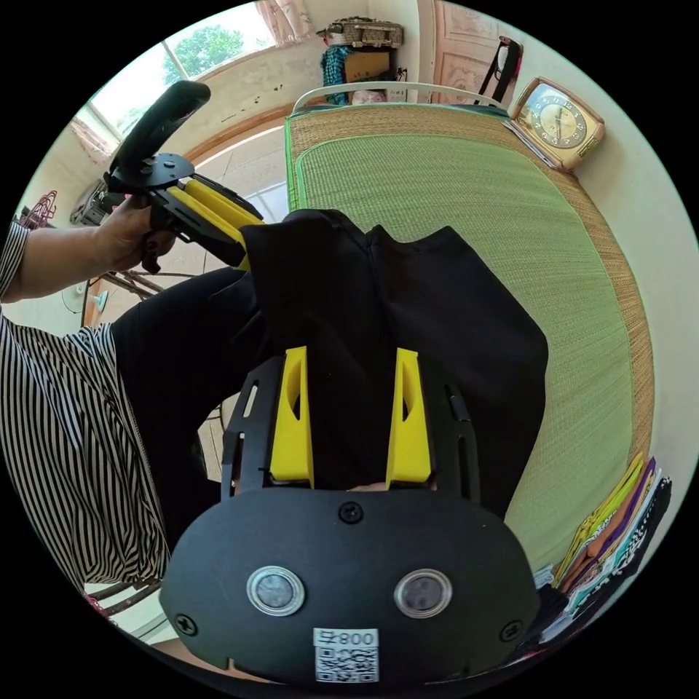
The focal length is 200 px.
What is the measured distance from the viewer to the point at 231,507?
1.67 inches

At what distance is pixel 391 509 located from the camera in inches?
1.78

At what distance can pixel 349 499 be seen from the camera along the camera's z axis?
0.156 ft

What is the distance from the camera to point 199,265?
1171 mm

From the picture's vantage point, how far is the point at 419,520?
42 mm

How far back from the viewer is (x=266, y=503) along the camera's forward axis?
0.045 meters

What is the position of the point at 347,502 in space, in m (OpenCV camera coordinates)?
(-0.002, 0.040, 0.047)

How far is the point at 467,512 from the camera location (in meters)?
0.043

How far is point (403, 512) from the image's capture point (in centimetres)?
4.4

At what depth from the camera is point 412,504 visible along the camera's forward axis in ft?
0.151
